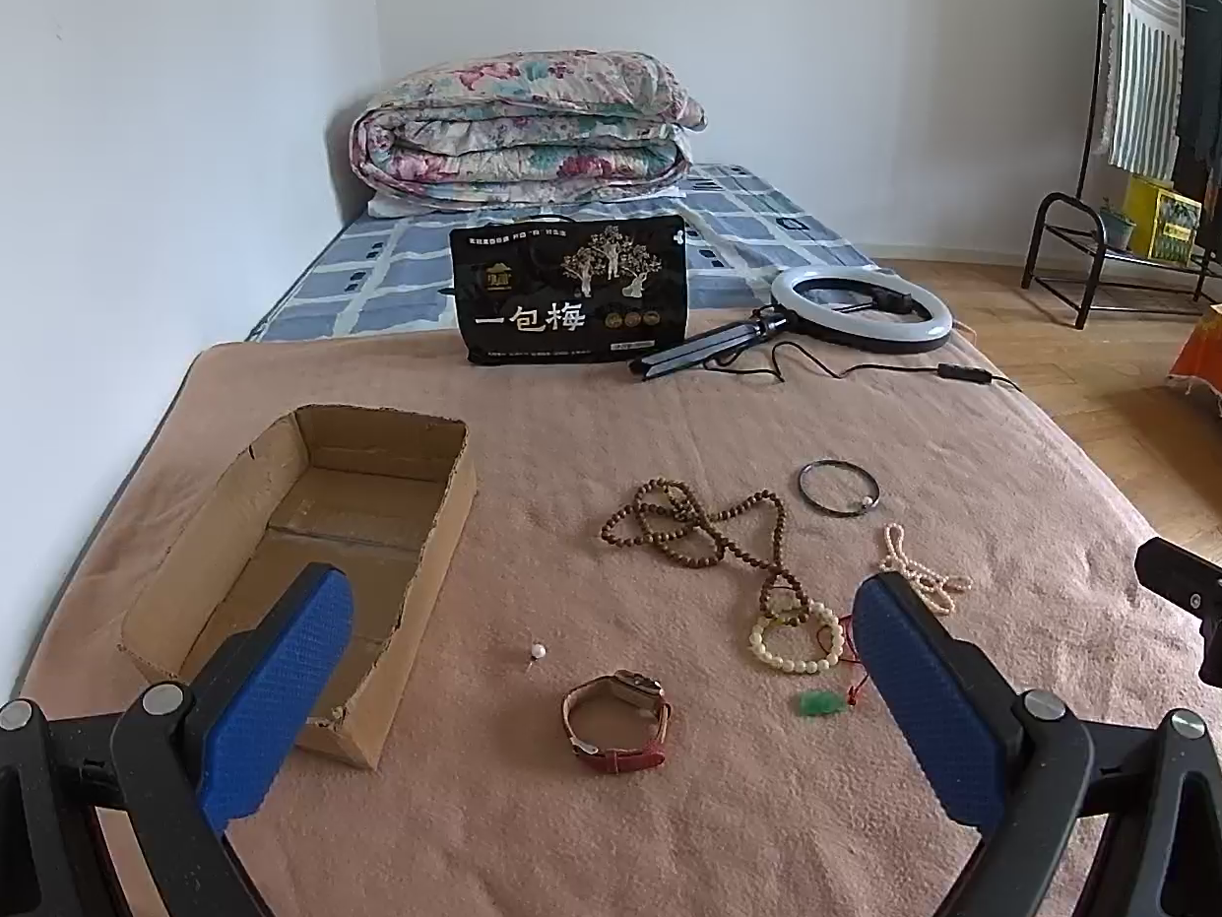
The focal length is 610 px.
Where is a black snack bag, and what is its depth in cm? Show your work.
Pixel: (537, 287)
Edge pixels: (455, 293), (685, 285)
Apparent size = sqrt((685 - 455)^2 + (293 - 285)^2) = 230 px
True size ≈ 23.4 cm
Depth = focal length * true size / apparent size = 610 * 23.4 / 230 = 62.1 cm
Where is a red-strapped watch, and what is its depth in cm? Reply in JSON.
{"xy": [630, 687], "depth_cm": 30.9}
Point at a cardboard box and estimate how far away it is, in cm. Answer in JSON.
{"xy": [361, 491], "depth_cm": 46.0}
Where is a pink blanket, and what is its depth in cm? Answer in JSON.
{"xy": [744, 887], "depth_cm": 21.9}
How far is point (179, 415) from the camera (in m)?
0.547
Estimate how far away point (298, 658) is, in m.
0.087
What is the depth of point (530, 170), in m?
1.189
